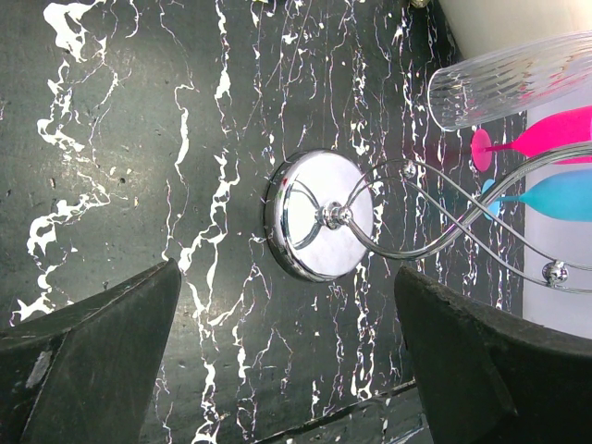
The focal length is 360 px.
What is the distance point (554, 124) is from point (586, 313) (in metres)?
0.428

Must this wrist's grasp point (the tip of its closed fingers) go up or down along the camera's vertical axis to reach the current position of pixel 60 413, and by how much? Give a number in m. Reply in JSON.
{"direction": "down", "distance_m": 0.020}

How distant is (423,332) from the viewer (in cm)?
11.7

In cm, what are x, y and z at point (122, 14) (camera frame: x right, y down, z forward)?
(-13.0, -16.3, 27.8)

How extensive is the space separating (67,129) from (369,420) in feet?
1.520

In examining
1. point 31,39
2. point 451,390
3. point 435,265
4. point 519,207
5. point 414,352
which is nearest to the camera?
point 451,390

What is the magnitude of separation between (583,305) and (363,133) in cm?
63.4

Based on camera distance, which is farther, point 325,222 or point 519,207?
point 519,207

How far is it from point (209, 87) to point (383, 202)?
0.263 meters

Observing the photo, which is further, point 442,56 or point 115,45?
point 442,56

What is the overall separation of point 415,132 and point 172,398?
44.8cm

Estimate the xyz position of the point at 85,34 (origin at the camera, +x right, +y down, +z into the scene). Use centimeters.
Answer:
(-15.0, -13.9, 26.3)

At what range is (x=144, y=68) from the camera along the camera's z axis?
28.9 centimetres

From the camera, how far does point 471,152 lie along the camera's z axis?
0.619 m

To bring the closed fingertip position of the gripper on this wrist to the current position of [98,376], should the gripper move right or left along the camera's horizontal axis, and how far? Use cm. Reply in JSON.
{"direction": "left", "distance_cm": 4.5}

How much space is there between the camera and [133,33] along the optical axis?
0.283 meters

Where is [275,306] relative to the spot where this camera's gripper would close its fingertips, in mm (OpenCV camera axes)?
(-13, 64, 220)

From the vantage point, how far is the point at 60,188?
10.01 inches

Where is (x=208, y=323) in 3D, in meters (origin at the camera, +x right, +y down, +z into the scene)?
(-0.072, 0.088, 0.325)

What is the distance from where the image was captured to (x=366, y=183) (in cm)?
42.7

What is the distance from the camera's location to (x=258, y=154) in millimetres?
355

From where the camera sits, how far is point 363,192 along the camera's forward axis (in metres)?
0.423

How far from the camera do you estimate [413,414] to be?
1.725 feet

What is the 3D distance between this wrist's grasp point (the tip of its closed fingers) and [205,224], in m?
0.189

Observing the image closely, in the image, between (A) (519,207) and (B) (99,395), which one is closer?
(B) (99,395)

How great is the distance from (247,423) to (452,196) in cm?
45.0

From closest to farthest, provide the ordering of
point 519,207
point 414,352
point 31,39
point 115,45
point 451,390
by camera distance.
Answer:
point 451,390, point 414,352, point 31,39, point 115,45, point 519,207
